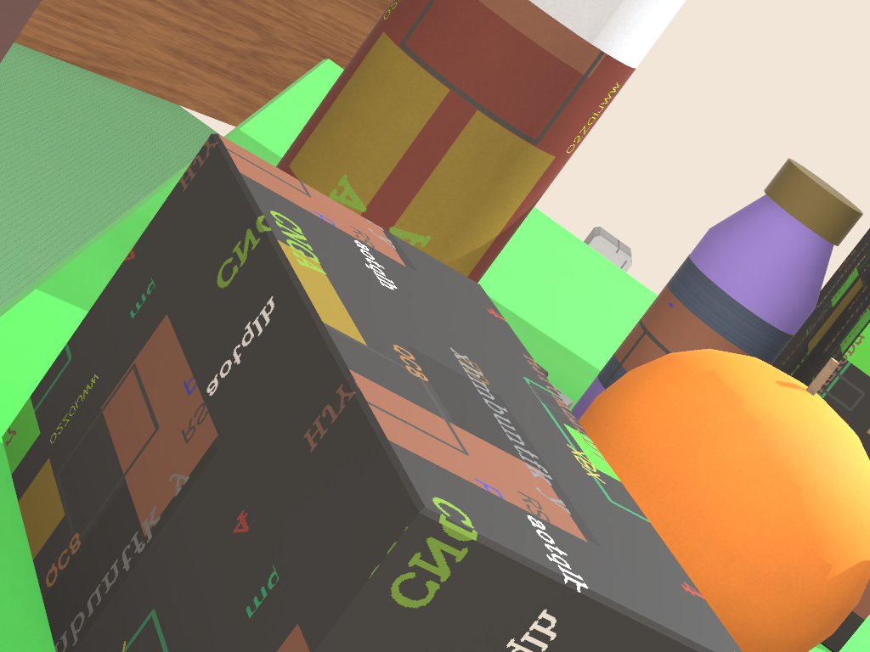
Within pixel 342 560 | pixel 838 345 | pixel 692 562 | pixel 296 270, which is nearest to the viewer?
pixel 342 560

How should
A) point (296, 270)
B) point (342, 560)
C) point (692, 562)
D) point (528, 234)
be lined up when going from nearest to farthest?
point (342, 560) < point (296, 270) < point (692, 562) < point (528, 234)

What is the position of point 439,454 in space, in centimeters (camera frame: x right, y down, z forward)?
(0.1, 1.8, 30.9)

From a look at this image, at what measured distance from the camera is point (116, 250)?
55.9cm

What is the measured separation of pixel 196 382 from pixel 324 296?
2.7 cm

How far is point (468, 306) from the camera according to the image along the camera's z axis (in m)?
0.402

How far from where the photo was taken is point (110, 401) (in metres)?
0.377

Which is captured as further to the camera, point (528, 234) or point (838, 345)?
point (528, 234)

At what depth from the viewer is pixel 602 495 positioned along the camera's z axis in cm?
34.6

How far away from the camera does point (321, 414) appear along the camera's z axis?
0.316 metres

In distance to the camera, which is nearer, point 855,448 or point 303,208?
point 303,208

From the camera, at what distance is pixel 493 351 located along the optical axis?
38.3 centimetres

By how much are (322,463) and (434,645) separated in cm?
3.2

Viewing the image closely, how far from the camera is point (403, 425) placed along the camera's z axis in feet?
1.016

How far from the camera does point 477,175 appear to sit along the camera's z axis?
53.2 centimetres

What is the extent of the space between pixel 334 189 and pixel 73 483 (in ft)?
0.580

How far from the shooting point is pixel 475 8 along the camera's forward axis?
0.523 meters

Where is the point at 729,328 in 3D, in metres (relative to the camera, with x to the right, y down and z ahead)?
(0.094, 0.001, 0.691)

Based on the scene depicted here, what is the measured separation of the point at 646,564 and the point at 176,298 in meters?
0.099

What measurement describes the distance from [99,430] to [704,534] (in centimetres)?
18.4

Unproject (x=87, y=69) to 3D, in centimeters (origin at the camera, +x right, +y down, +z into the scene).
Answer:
(-77.2, -57.2, 483.0)

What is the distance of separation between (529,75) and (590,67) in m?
0.016

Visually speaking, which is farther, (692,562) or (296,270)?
(692,562)
